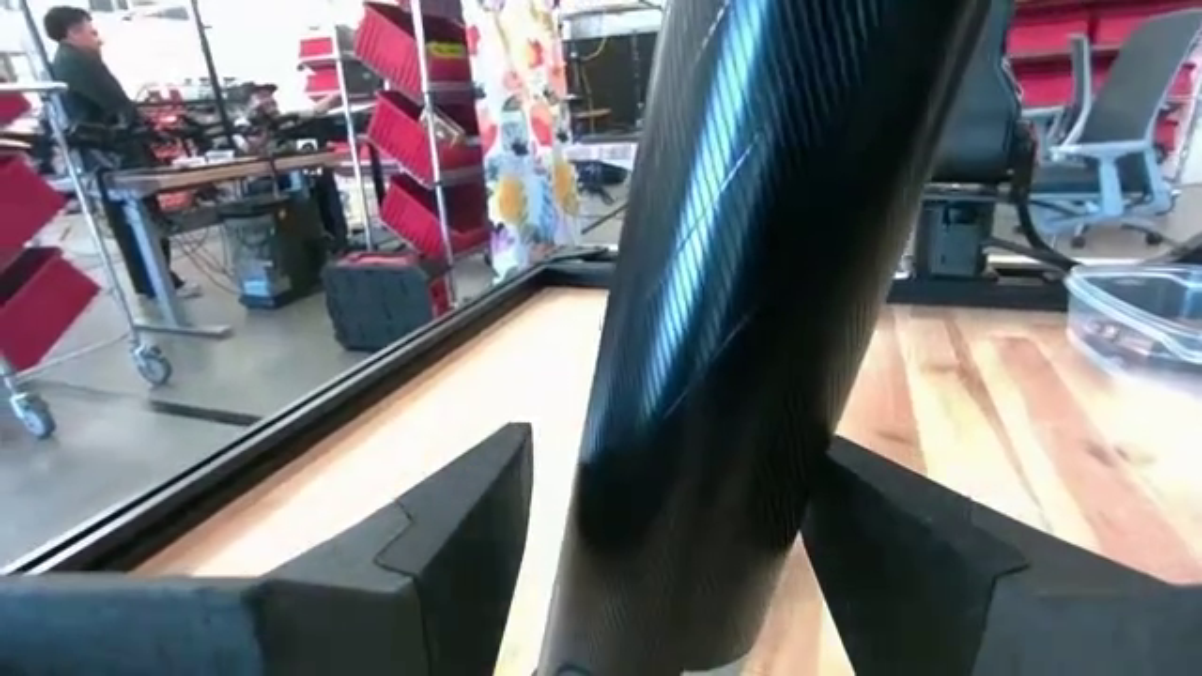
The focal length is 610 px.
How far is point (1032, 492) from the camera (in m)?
0.28
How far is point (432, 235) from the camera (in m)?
2.67
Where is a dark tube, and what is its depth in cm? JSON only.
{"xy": [802, 85], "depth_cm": 6.8}
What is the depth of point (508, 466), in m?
0.09
